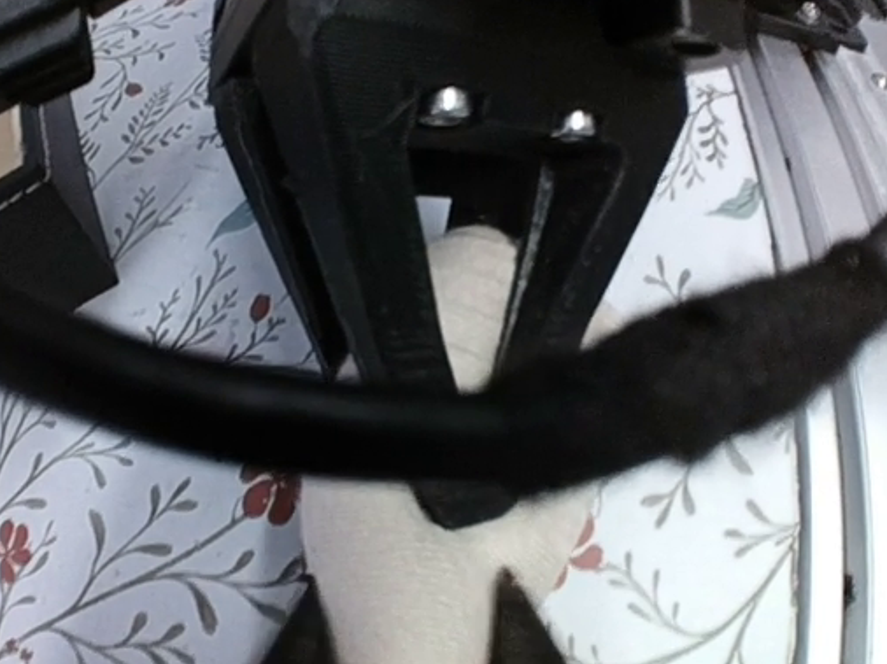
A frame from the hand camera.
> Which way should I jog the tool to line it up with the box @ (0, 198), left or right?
left
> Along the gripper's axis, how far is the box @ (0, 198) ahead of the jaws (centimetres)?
about 5.4 centimetres
